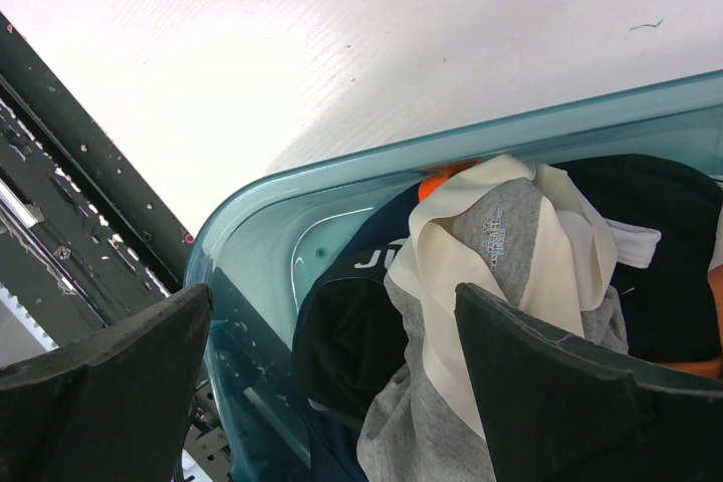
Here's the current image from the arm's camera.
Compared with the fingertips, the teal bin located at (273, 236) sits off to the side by 4.3 cm left.
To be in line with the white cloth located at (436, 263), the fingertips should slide 4.5 cm right.
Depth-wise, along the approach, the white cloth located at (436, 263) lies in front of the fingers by 3.0 cm.
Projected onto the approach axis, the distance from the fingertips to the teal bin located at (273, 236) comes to 11.9 cm.
